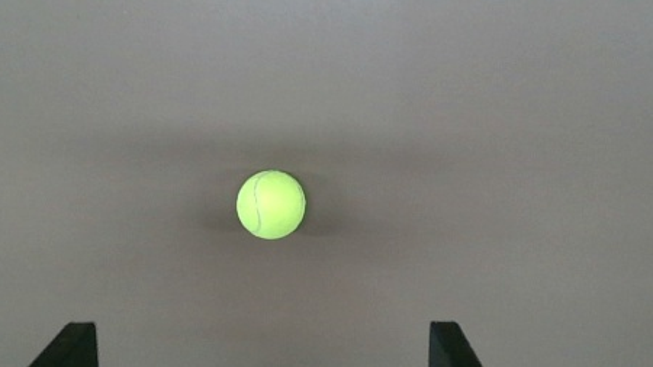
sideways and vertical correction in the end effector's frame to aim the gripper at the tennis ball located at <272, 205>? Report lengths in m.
0.016 m to the left and 0.043 m down
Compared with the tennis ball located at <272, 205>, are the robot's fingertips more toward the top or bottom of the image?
bottom
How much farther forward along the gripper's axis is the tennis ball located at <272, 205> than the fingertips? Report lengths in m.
0.336 m
